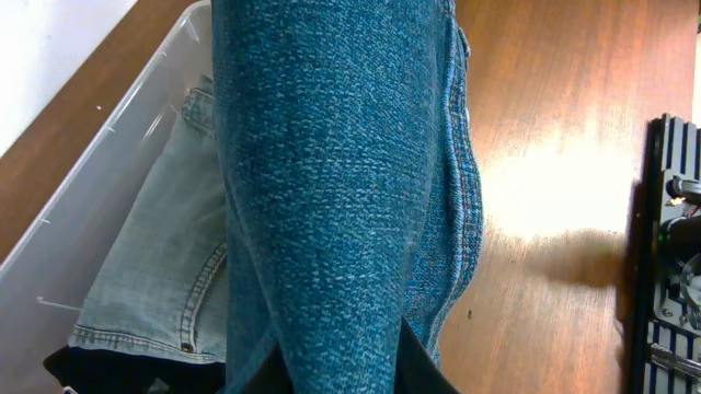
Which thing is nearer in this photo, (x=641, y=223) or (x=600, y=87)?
(x=641, y=223)

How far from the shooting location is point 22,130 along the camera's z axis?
0.403 m

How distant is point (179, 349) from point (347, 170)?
25.5cm

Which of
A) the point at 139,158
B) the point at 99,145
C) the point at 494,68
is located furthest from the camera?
the point at 494,68

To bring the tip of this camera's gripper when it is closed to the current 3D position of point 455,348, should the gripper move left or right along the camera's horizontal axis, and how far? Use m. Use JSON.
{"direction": "right", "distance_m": 0.115}

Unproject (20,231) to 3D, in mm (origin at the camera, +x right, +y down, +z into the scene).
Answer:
(-348, 36, 370)

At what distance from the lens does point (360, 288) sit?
0.230 feet

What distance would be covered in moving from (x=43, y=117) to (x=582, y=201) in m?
0.678

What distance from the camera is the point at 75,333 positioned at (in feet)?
0.854

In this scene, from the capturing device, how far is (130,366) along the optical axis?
27.4cm

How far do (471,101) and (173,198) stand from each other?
401 mm

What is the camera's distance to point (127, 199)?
0.302 meters

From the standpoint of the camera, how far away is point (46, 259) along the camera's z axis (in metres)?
0.257

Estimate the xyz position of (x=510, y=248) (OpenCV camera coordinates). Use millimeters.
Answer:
(196, 63, 434)

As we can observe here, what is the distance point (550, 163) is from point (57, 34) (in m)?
0.643

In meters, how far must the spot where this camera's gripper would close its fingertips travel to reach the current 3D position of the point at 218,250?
0.211

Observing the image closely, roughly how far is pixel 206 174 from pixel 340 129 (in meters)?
0.260

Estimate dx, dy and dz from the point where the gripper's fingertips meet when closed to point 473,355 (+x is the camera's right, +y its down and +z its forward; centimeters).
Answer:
(13.5, 13.9, 29.3)

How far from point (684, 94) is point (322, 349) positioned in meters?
0.747

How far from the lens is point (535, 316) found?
0.411 metres

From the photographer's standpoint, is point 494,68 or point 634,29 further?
point 634,29

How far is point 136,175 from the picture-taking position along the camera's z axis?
0.995 ft

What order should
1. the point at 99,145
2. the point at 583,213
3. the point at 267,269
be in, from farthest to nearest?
the point at 583,213
the point at 99,145
the point at 267,269

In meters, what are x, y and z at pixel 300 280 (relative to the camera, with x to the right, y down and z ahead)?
(-0.010, 0.016, 0.069)

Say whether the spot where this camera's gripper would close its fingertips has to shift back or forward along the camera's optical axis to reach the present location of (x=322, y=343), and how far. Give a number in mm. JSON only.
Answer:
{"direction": "back", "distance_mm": 29}

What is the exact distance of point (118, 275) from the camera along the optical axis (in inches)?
10.65
